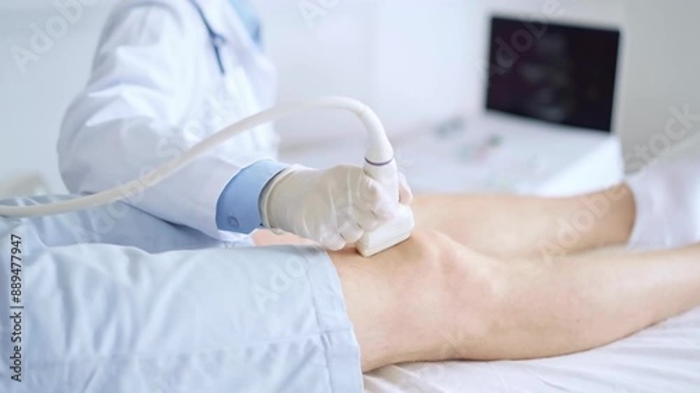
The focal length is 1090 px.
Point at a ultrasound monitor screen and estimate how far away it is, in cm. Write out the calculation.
Location: (553, 72)
Endpoints: (490, 56), (613, 87)
Apparent span = sqrt((613 - 490)^2 + (87 - 56)^2) = 127 px
Real span: about 26.2 cm
Distance = focal length * real span / apparent span = 1090 * 26.2 / 127 = 224.9 cm
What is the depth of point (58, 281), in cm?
93.5
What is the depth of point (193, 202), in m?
1.060
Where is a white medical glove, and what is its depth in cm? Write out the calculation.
Location: (329, 203)
Endpoints: (261, 204), (409, 203)
Apparent span = sqrt((409 - 261)^2 + (204 - 203)^2) = 148 px
Real span: about 13.4 cm
Distance = focal length * real span / apparent span = 1090 * 13.4 / 148 = 98.7 cm
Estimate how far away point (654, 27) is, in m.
2.137
